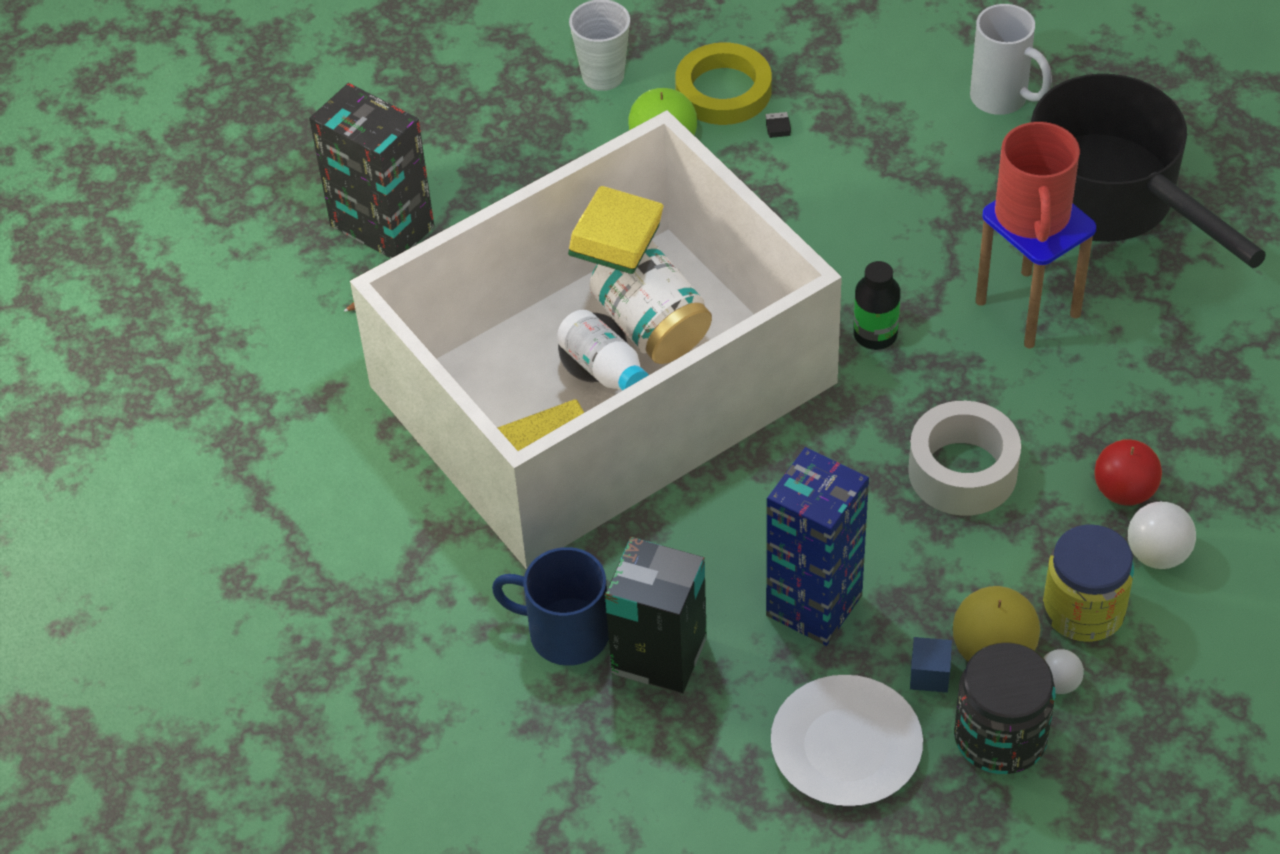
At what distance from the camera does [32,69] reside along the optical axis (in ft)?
10.01

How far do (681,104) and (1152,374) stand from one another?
2.008ft

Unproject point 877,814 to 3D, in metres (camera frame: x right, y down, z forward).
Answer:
(0.223, 0.363, 2.387)

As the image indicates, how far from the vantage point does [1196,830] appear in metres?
2.36

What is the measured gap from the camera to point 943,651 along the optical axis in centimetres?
245.2

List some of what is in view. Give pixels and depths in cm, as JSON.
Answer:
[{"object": "mug", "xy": [562, 605], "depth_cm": 254.0}, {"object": "cube", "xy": [930, 664], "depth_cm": 244.3}]

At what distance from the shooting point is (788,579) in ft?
8.05

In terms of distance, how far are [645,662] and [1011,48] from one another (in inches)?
34.42

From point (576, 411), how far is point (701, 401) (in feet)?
0.50

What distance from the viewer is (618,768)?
2.43 meters

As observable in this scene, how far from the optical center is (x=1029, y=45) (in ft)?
9.44

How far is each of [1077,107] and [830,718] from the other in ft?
2.73

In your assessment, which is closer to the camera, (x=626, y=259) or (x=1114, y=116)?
(x=626, y=259)

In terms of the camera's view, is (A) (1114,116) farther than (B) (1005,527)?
Yes

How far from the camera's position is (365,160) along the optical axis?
2728mm

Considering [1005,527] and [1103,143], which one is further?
[1103,143]

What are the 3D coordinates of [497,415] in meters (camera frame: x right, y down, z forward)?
(-0.151, -0.012, 2.694)

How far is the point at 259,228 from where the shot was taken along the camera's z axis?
9.439 ft
